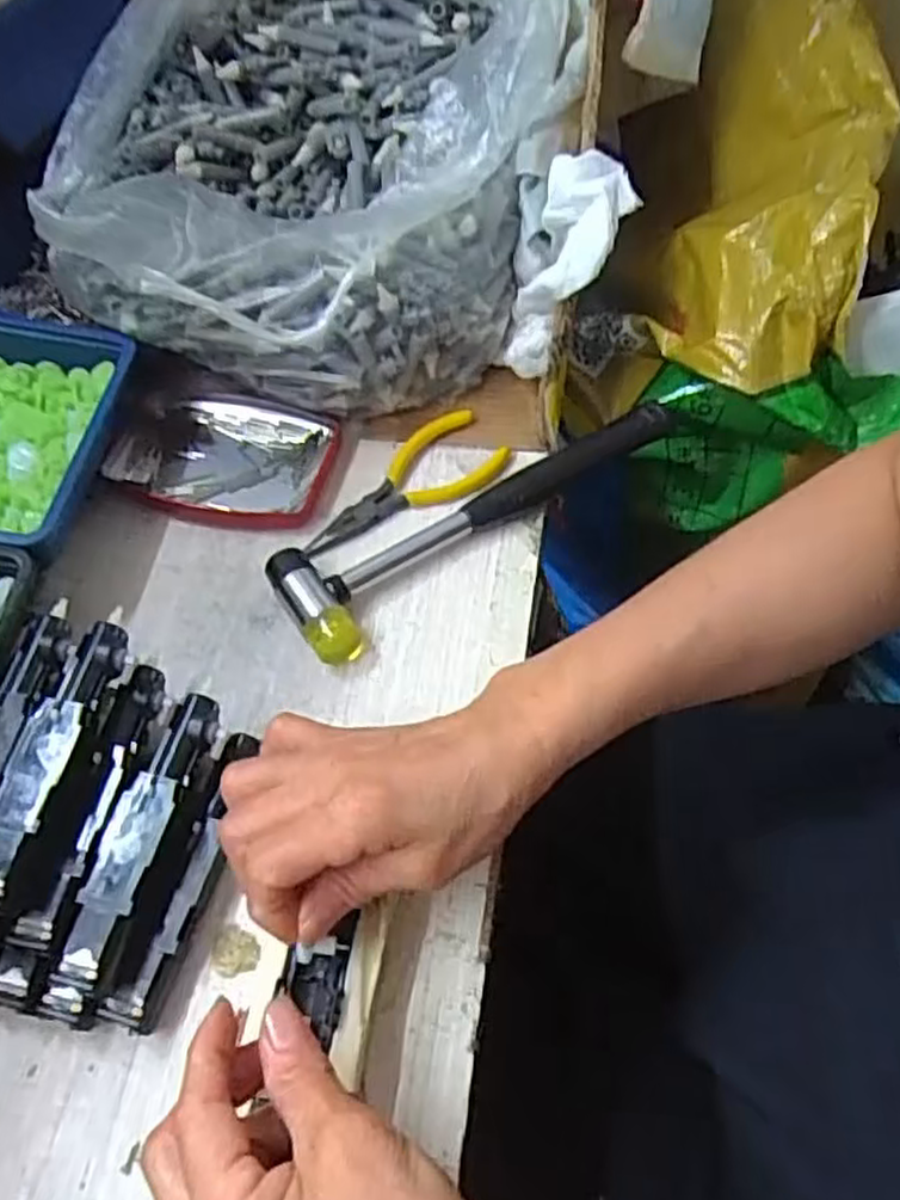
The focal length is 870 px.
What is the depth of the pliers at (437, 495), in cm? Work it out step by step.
Edges: (304, 551), (512, 452)
True size across the view: about 12.4 cm
Size in the image = sqrt((512 - 304)^2 + (551 - 452)^2) = 230 px
Depth = focal length * true size / size in the image = 870 * 12.4 / 230 = 46.9 cm
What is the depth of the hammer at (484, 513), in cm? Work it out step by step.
Edges: (270, 585), (673, 425)
True size across the view: about 22.7 cm
Size in the image = sqrt((673 - 270)^2 + (585 - 425)^2) = 434 px
Depth = focal length * true size / size in the image = 870 * 22.7 / 434 = 45.5 cm
